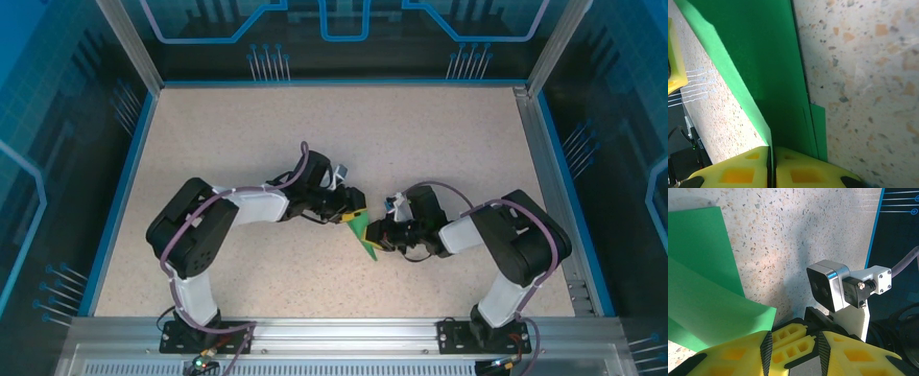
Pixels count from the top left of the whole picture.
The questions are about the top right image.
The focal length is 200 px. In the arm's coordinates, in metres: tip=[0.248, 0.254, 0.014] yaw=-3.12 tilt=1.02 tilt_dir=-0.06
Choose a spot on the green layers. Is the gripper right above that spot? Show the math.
Green layers: pixel (758, 36)
Going straight down, the gripper lands at: (788, 148)
Offset right in the image ≈ -0.005 m
Offset up in the image ≈ 0.056 m
Image right, in the arm's axes = (cos(yaw), sin(yaw)) = (cos(-3.12), sin(-3.12)) = (-1.000, -0.022)
Image up, in the arm's axes = (-sin(yaw), cos(yaw)) = (0.022, -1.000)
Move = offset right * image right + offset up * image up = -0.005 * (-1.000, -0.022) + 0.056 * (0.022, -1.000) = (0.006, -0.056) m
New position = tip + move = (0.248, 0.254) + (0.006, -0.056) = (0.254, 0.198) m
Length of the move = sqrt(0.006^2 + (-0.056)^2) = 0.056 m
Lined up (within 0.02 m)? 0.056 >= 0.02, so no
